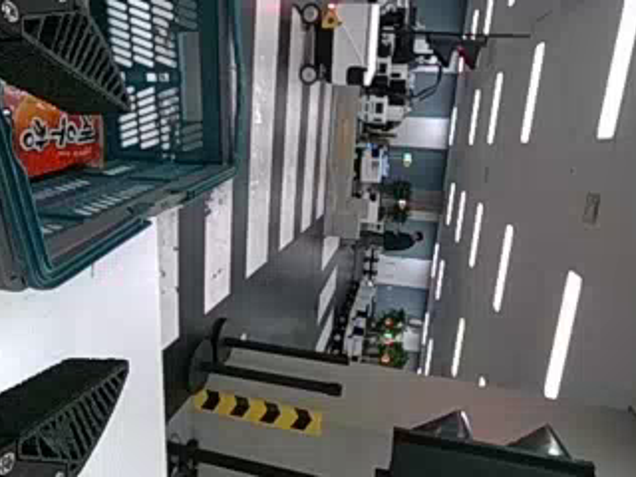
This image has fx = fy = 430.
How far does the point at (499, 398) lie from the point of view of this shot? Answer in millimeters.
about 2913 millimeters

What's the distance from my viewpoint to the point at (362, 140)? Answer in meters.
about 9.497 meters

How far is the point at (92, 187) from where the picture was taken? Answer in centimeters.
about 36.9 centimeters

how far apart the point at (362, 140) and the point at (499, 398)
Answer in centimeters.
about 732.9 centimeters

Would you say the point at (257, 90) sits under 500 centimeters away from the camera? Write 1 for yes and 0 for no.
1

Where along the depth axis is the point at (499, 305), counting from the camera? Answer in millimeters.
about 6256 millimeters

